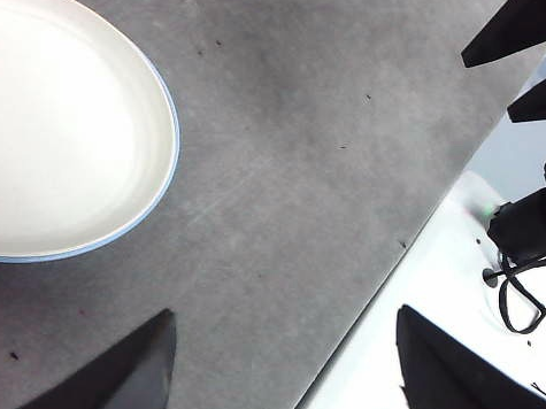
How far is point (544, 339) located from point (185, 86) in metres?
0.417

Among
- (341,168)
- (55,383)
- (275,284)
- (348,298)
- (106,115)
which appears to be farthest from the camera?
(341,168)

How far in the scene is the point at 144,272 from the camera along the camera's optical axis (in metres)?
0.358

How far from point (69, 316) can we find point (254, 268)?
13.3 centimetres

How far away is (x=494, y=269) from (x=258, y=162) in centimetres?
26.9

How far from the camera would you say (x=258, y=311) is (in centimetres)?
38.4

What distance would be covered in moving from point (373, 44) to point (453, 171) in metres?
0.167

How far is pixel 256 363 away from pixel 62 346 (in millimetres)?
127

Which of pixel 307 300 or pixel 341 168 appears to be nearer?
pixel 307 300

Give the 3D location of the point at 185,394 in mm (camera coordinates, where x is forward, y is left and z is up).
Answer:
(338, 56, -122)

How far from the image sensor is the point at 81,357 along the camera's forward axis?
32.0 cm

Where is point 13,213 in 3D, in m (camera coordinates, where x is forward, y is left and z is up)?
(0.296, 0.144, -0.005)

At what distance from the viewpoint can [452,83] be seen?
2.020 ft

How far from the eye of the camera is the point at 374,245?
0.460m

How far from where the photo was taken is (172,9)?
0.457 metres

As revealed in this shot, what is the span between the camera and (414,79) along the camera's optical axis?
58.5 cm

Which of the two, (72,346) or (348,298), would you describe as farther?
(348,298)

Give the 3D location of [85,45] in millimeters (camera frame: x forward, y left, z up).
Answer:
(349, 124, 105)

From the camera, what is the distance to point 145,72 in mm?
347

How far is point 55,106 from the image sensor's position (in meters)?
0.338

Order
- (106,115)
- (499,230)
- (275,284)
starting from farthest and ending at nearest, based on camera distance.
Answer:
(499,230) → (275,284) → (106,115)

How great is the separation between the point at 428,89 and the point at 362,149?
149 mm

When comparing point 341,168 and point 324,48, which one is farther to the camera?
point 324,48
